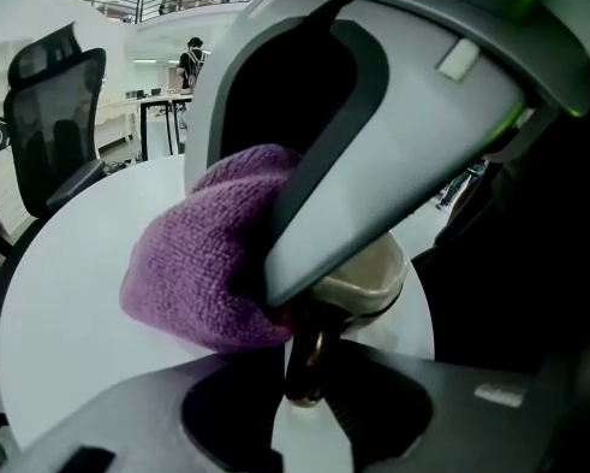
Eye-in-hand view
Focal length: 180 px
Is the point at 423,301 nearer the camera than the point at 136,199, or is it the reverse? The point at 423,301
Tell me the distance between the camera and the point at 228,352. 5.3 centimetres
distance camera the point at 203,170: 7.9 centimetres
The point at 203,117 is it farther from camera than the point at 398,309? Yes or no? No
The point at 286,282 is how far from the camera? 6.8 centimetres
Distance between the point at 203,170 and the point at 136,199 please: 22.0 centimetres
